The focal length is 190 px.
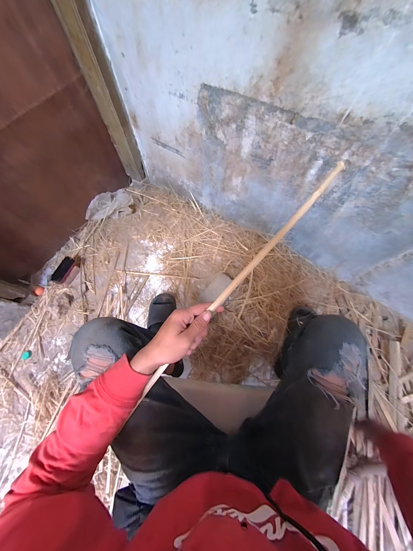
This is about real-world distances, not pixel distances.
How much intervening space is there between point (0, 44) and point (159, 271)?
2.780 ft

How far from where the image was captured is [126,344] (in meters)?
0.390

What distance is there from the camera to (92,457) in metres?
0.303

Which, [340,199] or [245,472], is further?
[340,199]

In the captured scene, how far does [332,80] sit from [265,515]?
847mm

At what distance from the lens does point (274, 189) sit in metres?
0.743

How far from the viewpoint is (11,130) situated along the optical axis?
667mm

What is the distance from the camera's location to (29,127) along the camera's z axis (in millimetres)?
698

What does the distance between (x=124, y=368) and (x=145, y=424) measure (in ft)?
0.477

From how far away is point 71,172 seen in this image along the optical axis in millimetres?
883

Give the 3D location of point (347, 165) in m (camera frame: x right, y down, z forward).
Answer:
(0.409, -0.319, 0.560)

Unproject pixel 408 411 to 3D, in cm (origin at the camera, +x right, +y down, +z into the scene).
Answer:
(76.4, 51.5, 72.9)

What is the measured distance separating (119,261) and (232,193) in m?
0.657

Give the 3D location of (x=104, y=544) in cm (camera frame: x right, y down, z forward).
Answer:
(-12.4, 32.7, 23.3)

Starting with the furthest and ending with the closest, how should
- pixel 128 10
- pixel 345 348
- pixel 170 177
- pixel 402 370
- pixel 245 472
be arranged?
1. pixel 170 177
2. pixel 402 370
3. pixel 128 10
4. pixel 245 472
5. pixel 345 348

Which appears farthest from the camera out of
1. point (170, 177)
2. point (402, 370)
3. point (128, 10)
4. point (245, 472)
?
point (170, 177)

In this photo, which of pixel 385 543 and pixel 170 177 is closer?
pixel 385 543

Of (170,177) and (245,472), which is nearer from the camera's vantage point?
(245,472)

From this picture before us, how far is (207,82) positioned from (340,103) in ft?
1.252

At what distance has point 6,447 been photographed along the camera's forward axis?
728mm

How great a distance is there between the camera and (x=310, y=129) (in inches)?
21.15

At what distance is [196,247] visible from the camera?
1.004 metres

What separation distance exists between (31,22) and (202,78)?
1.774 ft
